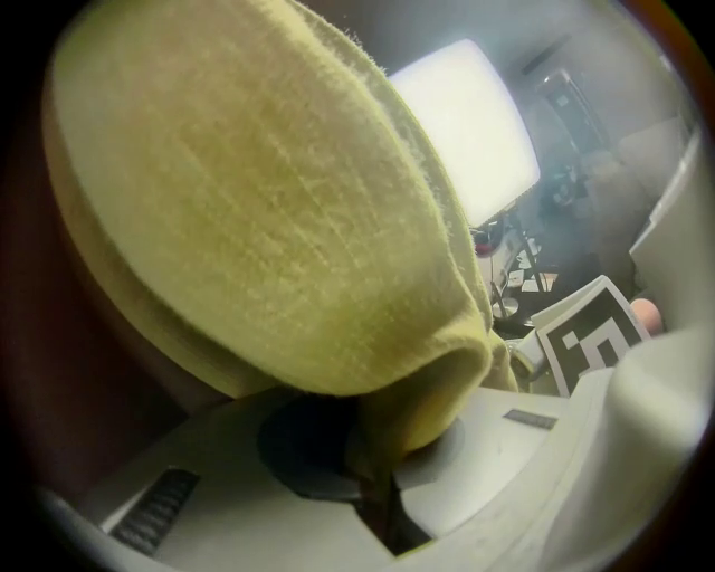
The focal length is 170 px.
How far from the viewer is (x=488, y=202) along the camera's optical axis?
37.1 cm

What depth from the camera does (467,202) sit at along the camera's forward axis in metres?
0.39

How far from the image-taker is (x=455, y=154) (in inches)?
12.60

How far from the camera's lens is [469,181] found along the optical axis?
0.35 m

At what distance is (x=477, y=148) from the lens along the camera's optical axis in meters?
0.29

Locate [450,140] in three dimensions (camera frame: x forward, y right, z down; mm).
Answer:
(301, 231, -345)

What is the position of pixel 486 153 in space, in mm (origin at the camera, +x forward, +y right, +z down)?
(297, 332, -327)

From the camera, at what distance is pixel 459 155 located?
31.9cm

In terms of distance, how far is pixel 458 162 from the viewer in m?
0.33

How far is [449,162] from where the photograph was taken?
335 millimetres

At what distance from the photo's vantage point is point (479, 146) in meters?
0.29
